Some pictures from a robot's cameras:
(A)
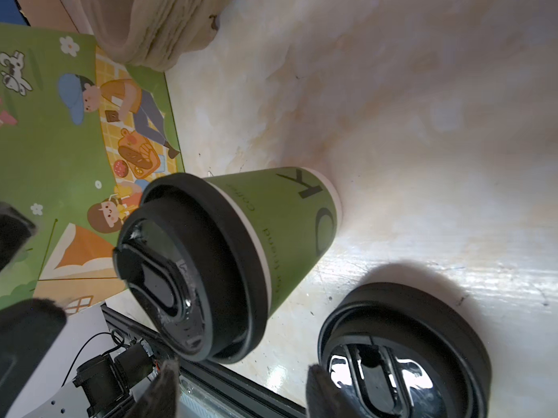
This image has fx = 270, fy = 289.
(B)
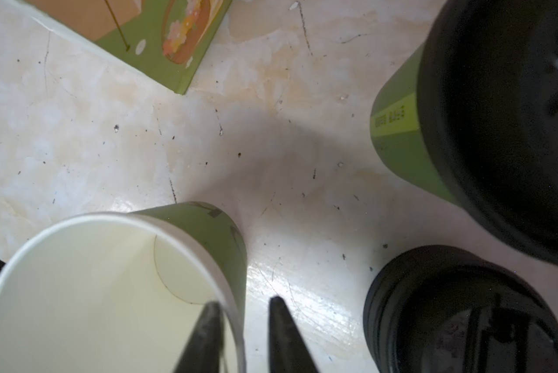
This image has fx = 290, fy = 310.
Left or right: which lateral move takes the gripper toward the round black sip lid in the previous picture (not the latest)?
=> left
